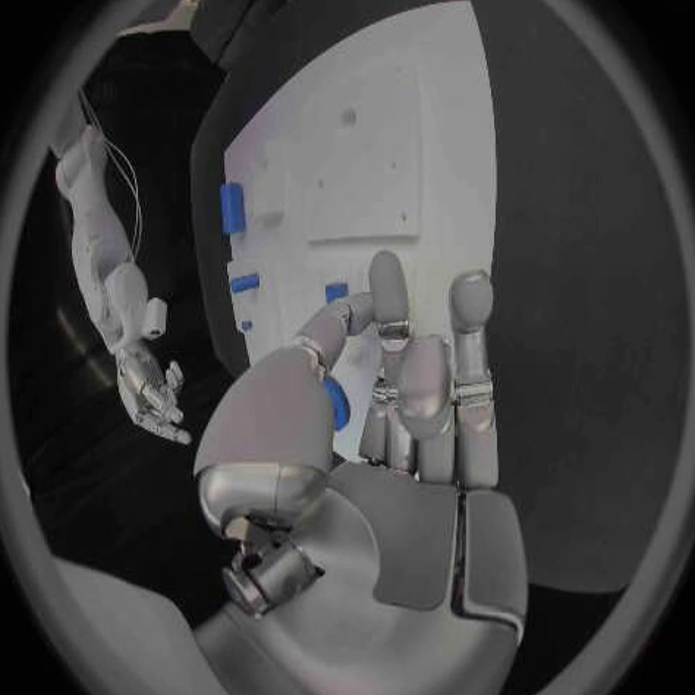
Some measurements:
Prompt: What is the distance between the camera and point (389, 185), in millimeters? Just the number.
Response: 120

Prompt: What distance separates point (521, 390) from the camera, in millimeters? Just the number.
Response: 109

Prompt: Point (308, 293) further away than point (450, 198)?
Response: yep

Prompt: Need depth of point (318, 271) from the camera. Answer in millimeters. Just the number.
Response: 189

Prompt: does point (370, 254) sit further than 210 millimetres away from the lens
Response: nope

Prompt: 70 millimetres: is point (298, 131) farther than that from the camera?
Response: yep

